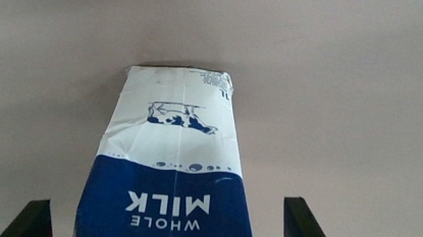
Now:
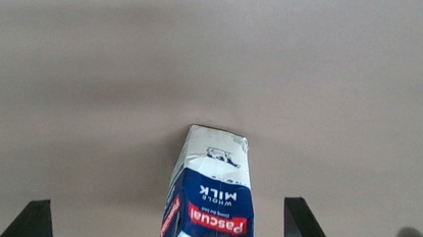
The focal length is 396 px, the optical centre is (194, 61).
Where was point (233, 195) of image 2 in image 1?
[204, 202]
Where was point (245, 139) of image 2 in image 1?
[226, 76]
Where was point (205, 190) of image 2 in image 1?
[139, 202]
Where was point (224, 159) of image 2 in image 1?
[184, 120]
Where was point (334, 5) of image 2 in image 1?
out of view
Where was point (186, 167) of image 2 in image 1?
[99, 154]
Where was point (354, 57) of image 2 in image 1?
out of view
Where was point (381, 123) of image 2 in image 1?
out of view
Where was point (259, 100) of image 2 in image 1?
[239, 2]
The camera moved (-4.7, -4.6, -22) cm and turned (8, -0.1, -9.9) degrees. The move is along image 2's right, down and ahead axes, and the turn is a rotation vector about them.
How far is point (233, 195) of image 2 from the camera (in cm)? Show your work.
Match in image 1: (204, 202)
Lens distortion: small
With the camera's turn undone = (204, 202) rotated by (-8, 0.1, 9.9) degrees = (174, 267)
Shift in y = 267 - 195 = 72 px
Pixels from centre = 267 - 61 = 206 px
Depth = (focal length * move down - pixels from centre * move ahead) / shift = (396 * (-4.6) - 206 * (-22)) / 72 = (-1821.6 - (-4532)) / 72 = 2710.4 / 72 = 37.6 cm
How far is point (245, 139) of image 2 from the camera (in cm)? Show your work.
Match in image 1: (226, 76)
Lens distortion: small
With the camera's turn undone = (226, 76) rotated by (-8, 0.1, 9.9) degrees = (219, 137)
Shift in x = 219 - 245 = -26 px
Pixels from centre = 219 - 194 = 25 px
Depth = (focal length * move right - pixels from centre * move ahead) / shift = (396 * (-4.7) - 25 * (-22)) / (-26) = (-1861.2 - (-550)) / (-26) = -1311.2 / (-26) = 50.4 cm
